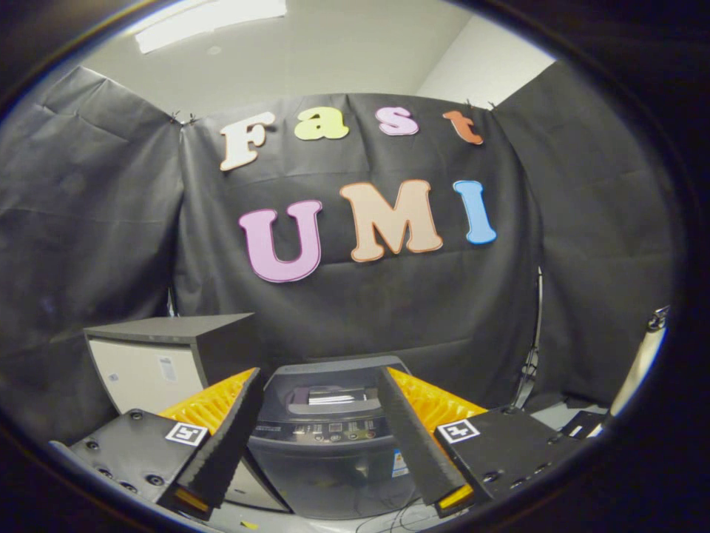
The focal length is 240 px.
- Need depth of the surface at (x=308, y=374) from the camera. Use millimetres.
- About 581 mm
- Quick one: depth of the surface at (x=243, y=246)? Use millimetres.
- About 815 mm
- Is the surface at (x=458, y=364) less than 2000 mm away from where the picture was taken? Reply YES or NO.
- YES
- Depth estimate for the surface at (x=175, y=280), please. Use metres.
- About 0.747 m
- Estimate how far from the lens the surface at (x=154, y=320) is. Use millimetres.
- About 524 mm
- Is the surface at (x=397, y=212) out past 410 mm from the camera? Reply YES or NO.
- YES
